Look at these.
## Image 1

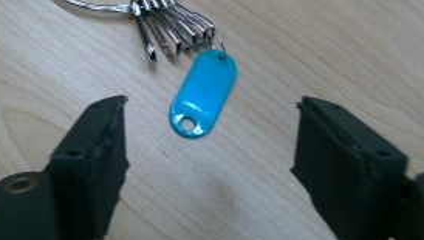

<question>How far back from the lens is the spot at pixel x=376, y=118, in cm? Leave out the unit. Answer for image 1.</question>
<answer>17.8</answer>
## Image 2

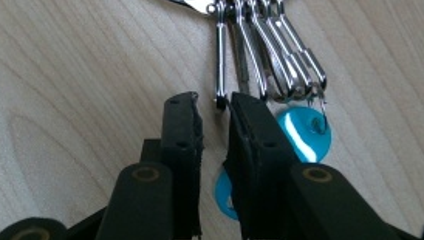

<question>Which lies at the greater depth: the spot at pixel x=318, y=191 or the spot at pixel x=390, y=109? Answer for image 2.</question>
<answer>spot at pixel x=390, y=109</answer>
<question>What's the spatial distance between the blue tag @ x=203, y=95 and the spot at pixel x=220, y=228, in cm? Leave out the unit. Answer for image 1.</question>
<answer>5.9</answer>
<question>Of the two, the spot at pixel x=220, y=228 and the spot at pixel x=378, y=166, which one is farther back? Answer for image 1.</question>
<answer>spot at pixel x=220, y=228</answer>
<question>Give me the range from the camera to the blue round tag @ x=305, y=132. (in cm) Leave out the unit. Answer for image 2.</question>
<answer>11.8</answer>
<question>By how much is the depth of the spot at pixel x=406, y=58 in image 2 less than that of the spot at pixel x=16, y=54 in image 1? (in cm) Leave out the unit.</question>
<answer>2.7</answer>
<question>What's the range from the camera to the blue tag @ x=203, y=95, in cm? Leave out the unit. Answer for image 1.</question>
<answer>15.9</answer>
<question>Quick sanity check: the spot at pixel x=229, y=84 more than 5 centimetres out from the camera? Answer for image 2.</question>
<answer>Yes</answer>
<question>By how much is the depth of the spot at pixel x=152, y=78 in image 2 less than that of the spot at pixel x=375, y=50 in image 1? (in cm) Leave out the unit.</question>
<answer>7.9</answer>
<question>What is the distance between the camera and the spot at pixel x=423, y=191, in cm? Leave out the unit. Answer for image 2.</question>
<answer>13.1</answer>
